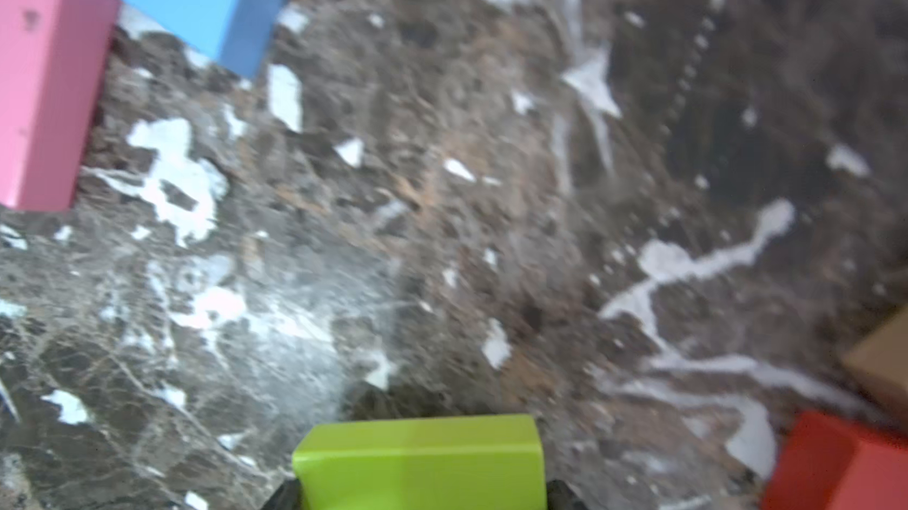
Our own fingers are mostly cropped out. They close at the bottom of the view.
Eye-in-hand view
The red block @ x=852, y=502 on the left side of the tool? no
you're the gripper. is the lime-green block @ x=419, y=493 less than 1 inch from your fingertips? yes
